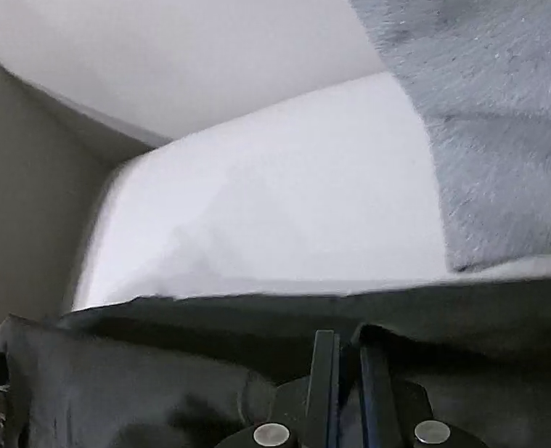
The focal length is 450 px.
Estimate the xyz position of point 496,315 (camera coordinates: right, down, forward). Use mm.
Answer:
(83, 35, 153)

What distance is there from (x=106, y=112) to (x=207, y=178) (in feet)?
0.81

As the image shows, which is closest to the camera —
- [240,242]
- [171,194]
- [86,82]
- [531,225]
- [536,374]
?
[536,374]

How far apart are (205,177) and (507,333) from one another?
0.28 meters

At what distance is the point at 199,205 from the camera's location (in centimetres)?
36.6

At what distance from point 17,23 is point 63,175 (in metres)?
0.20

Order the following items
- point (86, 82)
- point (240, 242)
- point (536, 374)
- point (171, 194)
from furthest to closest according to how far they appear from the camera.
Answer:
point (86, 82) → point (171, 194) → point (240, 242) → point (536, 374)

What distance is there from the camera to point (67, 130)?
54.2 centimetres

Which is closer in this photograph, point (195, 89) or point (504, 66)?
point (504, 66)

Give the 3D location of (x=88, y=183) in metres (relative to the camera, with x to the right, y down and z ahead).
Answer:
(-0.251, -0.054, 0.562)

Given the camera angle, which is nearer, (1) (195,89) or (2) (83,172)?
(1) (195,89)

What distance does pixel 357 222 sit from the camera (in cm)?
25.7

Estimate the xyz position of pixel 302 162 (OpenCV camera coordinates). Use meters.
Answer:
(0.018, -0.042, 0.305)

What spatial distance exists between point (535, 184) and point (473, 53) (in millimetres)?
69

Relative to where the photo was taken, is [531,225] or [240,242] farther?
[240,242]

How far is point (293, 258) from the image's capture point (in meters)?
0.28

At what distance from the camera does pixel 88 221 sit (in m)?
0.56

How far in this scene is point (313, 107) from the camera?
31.9cm

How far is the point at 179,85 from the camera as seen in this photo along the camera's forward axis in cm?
45.7

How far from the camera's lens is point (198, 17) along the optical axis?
364mm

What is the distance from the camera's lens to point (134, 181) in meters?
0.46

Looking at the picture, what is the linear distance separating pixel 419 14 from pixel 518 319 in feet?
0.48

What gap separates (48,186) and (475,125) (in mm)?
500
